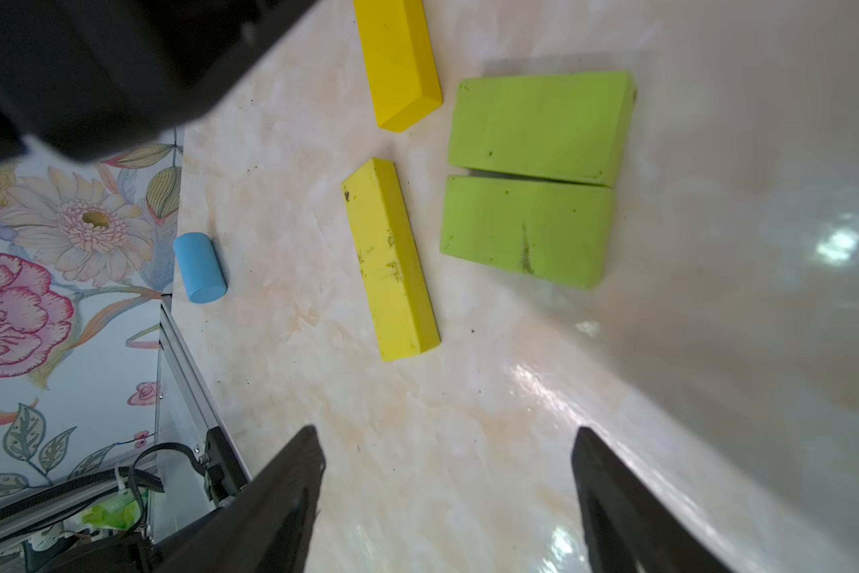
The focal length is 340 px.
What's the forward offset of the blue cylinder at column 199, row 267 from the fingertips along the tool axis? 203 mm
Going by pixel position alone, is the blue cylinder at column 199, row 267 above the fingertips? yes
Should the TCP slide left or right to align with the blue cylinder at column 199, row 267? left
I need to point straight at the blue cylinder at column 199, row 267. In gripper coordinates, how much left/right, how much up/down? 229 mm to the left, 52 mm down
